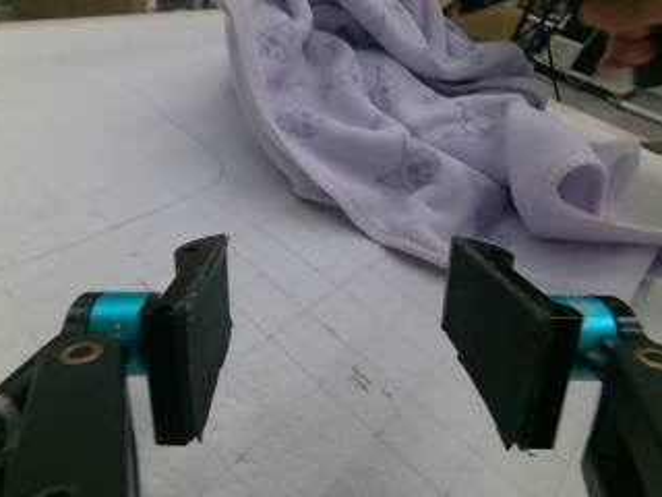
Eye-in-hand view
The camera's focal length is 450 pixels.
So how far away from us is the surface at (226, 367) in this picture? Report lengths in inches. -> approx. 5.6in
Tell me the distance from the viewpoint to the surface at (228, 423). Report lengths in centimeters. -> approx. 12.8cm
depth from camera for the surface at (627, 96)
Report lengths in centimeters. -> approx. 292.3cm
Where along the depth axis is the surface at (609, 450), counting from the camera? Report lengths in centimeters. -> approx. 7.1cm
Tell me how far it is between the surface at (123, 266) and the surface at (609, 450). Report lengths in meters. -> approx. 0.153m
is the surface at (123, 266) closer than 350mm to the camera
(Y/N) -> Y
